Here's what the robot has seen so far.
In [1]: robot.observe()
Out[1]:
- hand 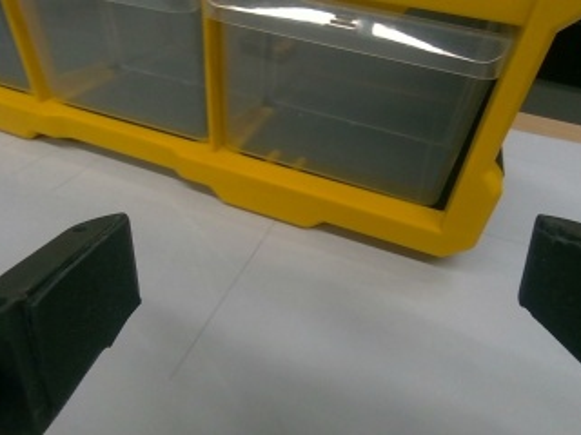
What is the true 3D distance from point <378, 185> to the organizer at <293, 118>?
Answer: approx 50 millimetres
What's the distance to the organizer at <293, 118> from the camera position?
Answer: 181 millimetres from the camera.
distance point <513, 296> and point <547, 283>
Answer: Estimated: 109 millimetres.
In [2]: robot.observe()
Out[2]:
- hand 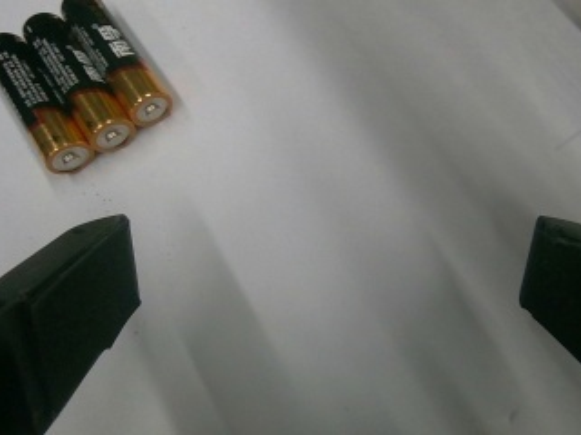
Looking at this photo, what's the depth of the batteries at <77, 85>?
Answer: About 118 millimetres.
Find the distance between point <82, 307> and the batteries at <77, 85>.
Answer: Best guess: 78 millimetres.
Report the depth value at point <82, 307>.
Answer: About 70 millimetres.
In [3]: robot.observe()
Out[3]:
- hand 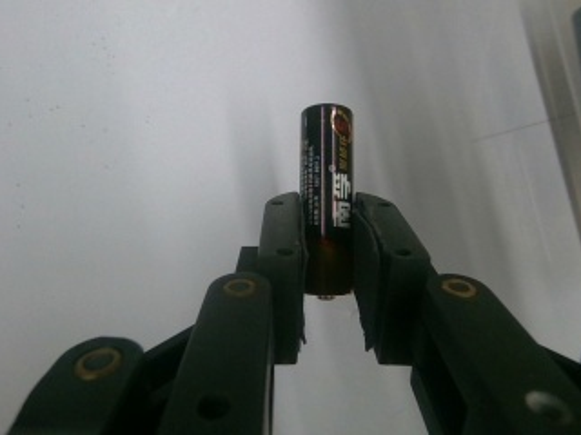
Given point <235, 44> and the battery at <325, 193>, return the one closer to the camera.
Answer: Closer: the battery at <325, 193>
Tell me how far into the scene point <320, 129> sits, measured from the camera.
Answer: Approximately 100 millimetres.
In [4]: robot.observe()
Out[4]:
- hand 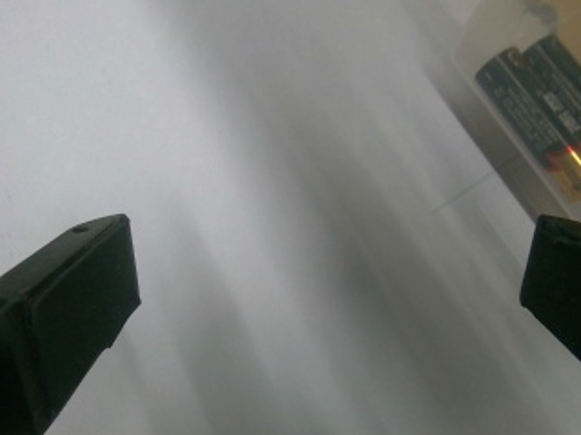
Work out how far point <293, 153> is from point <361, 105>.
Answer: Looks like 33 millimetres.
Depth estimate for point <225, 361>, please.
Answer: The depth is 118 millimetres.
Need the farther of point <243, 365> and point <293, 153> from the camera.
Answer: The farther one is point <293, 153>.
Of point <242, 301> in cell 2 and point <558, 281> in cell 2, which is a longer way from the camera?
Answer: Point <242, 301> in cell 2 is farther.
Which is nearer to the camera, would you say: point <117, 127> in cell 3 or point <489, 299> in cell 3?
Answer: point <489, 299> in cell 3
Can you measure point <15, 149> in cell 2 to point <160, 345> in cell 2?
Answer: 81 millimetres
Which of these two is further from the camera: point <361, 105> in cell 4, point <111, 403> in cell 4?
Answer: Point <361, 105> in cell 4 is further.
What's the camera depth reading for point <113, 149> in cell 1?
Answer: It's 226 millimetres away.
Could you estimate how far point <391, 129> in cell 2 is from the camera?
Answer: Roughly 124 millimetres.
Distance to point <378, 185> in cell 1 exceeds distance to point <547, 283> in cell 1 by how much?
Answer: Just about 103 millimetres.
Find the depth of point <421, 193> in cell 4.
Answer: Maybe 140 millimetres.
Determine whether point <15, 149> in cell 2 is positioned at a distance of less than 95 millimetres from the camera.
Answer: no
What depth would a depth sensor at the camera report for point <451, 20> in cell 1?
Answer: That's 135 millimetres.
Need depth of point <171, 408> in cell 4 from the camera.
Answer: Roughly 113 millimetres.
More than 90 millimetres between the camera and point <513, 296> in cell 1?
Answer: yes
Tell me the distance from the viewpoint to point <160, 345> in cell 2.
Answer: It's about 111 millimetres away.
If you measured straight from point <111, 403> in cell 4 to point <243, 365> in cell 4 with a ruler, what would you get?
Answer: Just about 38 millimetres.
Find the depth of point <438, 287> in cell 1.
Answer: About 179 millimetres from the camera.
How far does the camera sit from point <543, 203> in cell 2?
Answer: It's roughly 115 millimetres from the lens.
